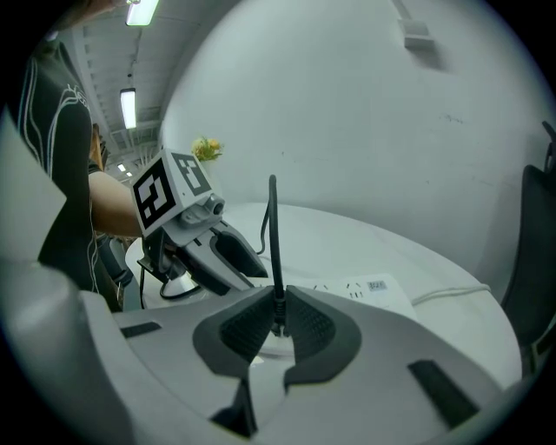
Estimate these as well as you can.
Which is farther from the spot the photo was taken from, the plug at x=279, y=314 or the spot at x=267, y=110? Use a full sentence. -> Looking at the plug at x=279, y=314 and the spot at x=267, y=110, the one further back is the spot at x=267, y=110.
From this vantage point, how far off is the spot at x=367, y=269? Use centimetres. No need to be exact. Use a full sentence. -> Looking through the camera, the spot at x=367, y=269 is about 20 centimeters away.
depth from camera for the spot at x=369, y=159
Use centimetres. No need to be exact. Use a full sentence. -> Judging by eye, the spot at x=369, y=159 is 33 centimeters from the camera.
